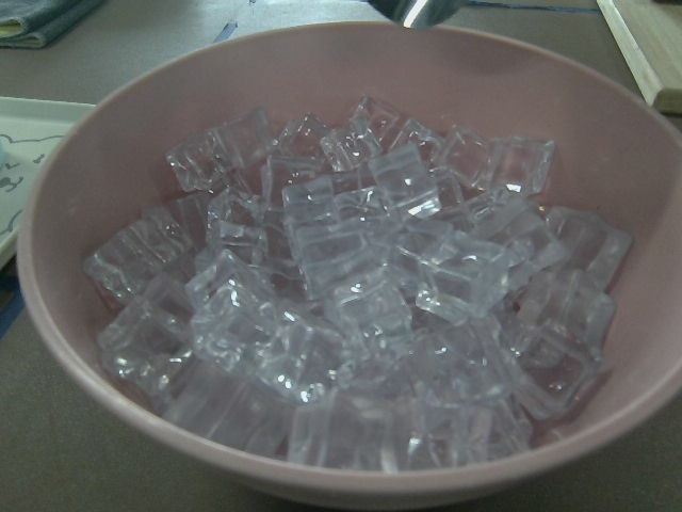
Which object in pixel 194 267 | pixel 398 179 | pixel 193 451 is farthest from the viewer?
pixel 398 179

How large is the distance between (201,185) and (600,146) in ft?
0.506

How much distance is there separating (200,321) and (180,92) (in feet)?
0.359

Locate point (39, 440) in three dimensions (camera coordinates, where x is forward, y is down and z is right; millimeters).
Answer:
(190, 70, -116)

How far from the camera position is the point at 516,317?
0.551 feet

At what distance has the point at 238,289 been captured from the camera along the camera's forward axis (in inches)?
5.48

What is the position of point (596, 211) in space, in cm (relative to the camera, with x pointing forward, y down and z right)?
(18.7, -1.8, 9.6)

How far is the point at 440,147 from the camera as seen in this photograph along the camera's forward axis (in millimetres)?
230

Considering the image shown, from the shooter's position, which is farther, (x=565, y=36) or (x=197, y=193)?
(x=565, y=36)

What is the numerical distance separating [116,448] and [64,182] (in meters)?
0.101

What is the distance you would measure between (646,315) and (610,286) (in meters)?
0.024

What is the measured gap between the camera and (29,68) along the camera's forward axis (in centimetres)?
40.3

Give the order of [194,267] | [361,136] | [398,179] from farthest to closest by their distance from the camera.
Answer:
[361,136] → [398,179] → [194,267]

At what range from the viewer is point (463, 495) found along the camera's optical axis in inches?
3.55

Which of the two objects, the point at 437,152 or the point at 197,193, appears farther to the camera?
the point at 437,152

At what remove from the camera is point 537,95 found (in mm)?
201

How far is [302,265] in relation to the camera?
0.580ft

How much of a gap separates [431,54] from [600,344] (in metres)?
0.137

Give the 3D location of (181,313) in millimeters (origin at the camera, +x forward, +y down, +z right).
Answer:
(146, 16, -47)

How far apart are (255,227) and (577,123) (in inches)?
5.13

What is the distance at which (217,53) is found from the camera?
8.14 inches

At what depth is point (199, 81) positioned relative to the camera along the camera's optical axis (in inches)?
8.03

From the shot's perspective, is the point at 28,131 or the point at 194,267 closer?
the point at 194,267
